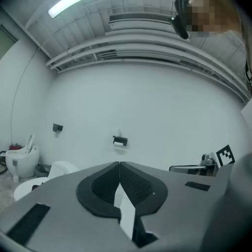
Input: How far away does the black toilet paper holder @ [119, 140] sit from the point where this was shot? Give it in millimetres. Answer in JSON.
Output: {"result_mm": 928}
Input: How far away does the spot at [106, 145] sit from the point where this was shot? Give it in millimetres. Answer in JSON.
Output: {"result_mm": 924}
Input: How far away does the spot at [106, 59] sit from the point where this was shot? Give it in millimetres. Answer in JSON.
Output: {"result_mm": 1135}
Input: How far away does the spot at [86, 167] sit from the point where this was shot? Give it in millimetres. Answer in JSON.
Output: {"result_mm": 875}
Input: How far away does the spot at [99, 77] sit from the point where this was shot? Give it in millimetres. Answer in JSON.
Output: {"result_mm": 1155}
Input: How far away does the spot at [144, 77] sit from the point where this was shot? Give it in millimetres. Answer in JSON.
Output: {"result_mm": 1099}
